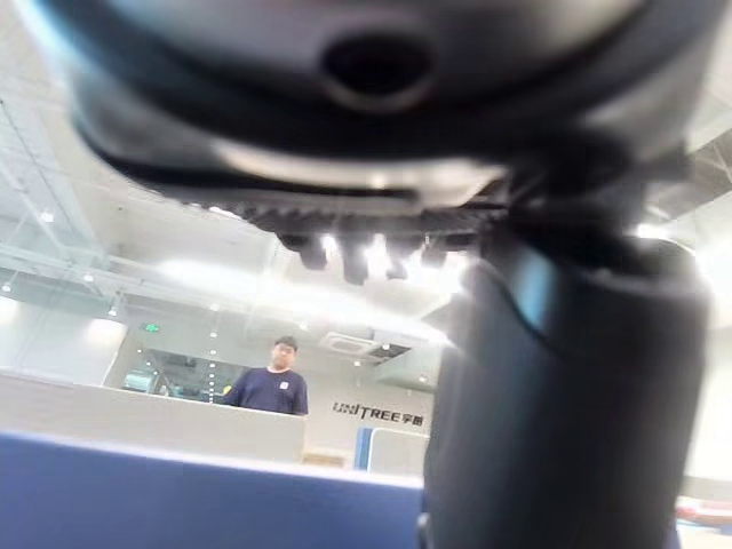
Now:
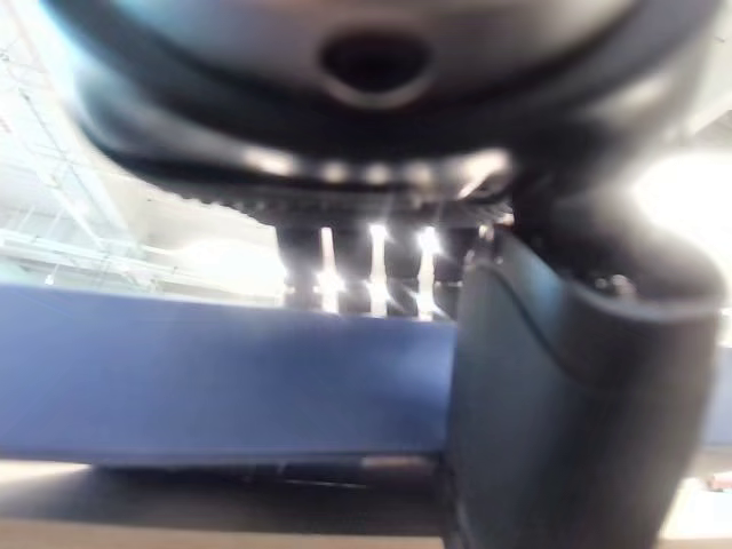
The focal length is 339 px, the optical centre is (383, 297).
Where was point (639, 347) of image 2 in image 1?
on the gripper
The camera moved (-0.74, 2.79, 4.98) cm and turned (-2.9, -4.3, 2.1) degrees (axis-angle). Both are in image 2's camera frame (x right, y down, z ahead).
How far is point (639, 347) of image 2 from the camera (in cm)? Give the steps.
In image 1: it moves with the camera, so can't triangulate
Depth ≈ 4.0 cm
